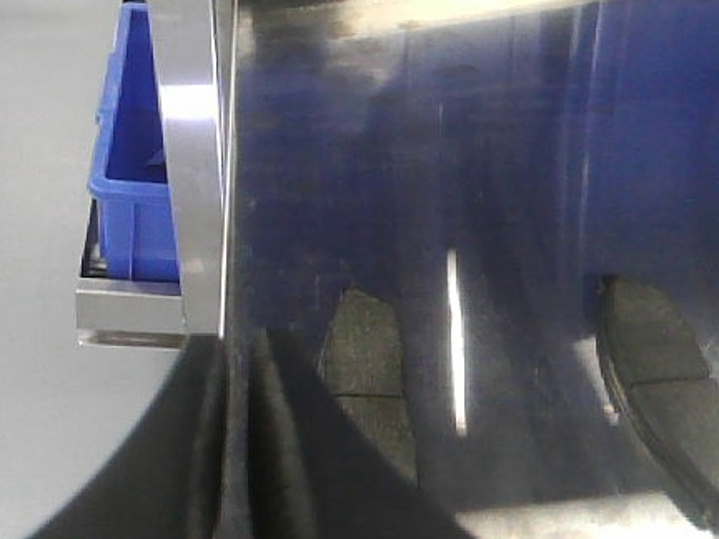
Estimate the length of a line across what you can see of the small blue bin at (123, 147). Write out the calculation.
Actual size ≈ 26.5 cm
Edges: (112, 54), (140, 280)
Apparent size = √((140 − 112)² + (280 − 54)²) = 228 px
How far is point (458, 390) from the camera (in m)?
0.34
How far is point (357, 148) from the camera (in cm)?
44.4
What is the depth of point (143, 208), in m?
0.83
